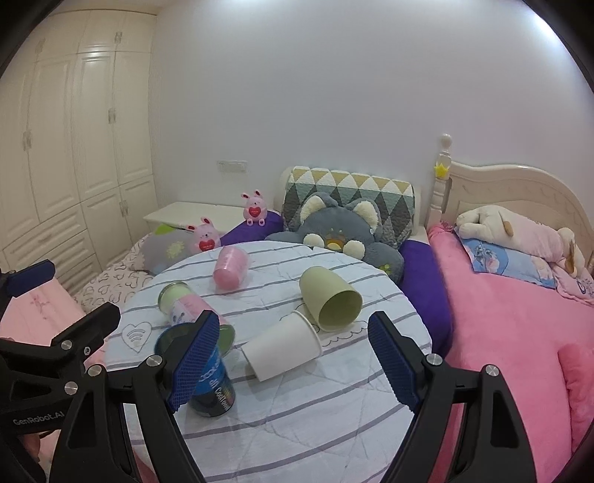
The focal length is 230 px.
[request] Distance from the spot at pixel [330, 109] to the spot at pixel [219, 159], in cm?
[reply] 81.2 centimetres.
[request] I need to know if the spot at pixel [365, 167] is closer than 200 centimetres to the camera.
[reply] Yes.
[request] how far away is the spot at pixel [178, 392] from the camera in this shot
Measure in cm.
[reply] 6.3 centimetres.
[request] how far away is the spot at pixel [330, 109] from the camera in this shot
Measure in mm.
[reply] 1013 millimetres.
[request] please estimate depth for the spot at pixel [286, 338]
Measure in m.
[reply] 0.259 metres.
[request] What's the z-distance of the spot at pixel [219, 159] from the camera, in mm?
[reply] 1417 millimetres.
